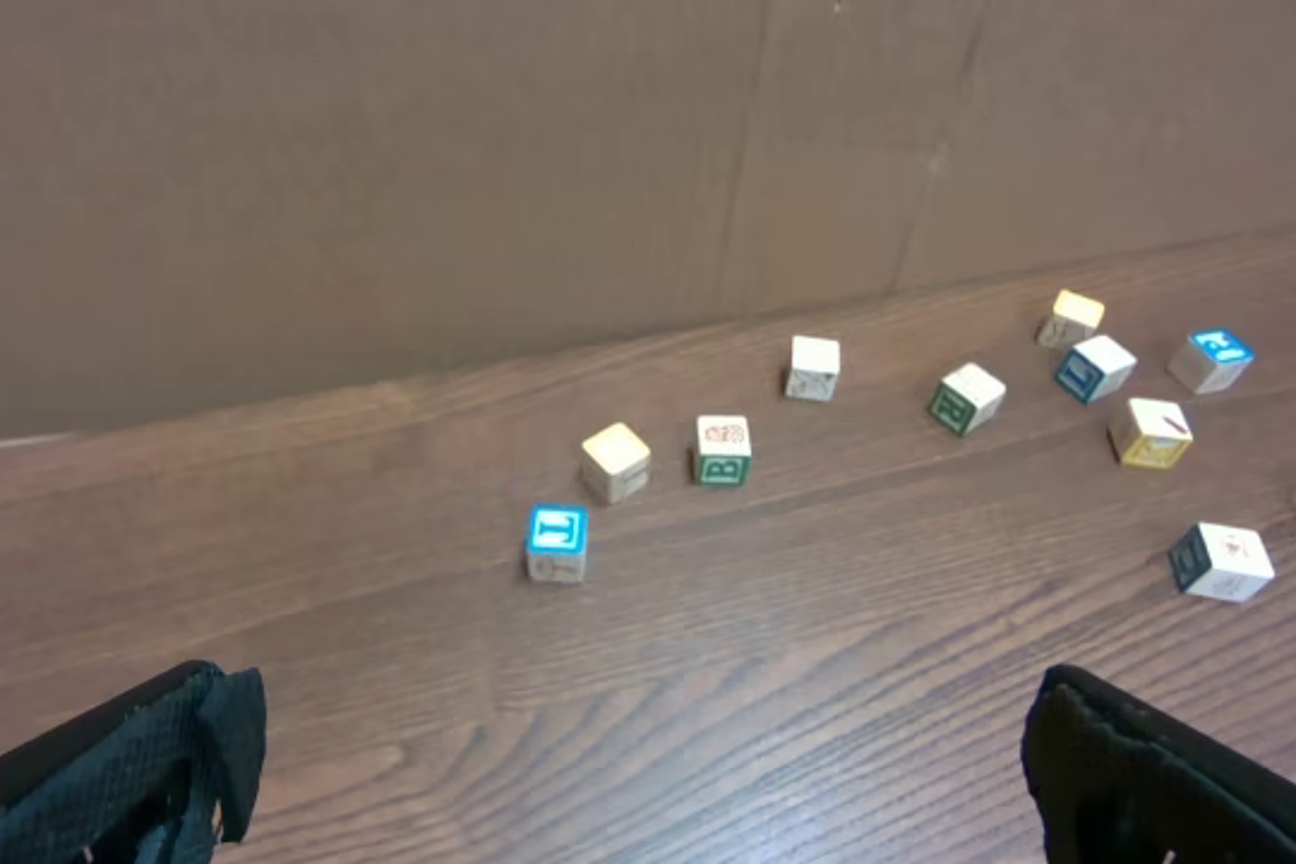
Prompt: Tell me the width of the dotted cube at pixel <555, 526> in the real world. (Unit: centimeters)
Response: Roughly 3 cm.

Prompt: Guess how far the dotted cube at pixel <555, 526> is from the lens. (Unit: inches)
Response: Maybe 17 in.

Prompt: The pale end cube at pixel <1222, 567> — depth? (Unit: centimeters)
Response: Maybe 41 cm.

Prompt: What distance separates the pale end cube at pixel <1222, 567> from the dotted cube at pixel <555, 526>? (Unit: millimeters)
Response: Around 357 mm.

